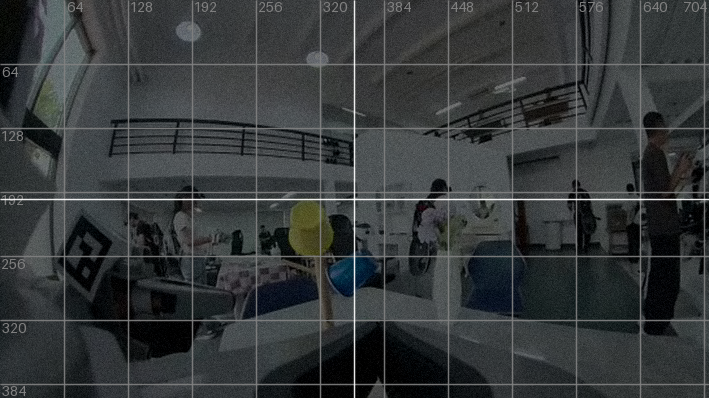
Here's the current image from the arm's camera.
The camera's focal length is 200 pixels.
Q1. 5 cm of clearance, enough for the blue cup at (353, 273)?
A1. no

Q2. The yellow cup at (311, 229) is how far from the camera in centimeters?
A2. 26.0 cm

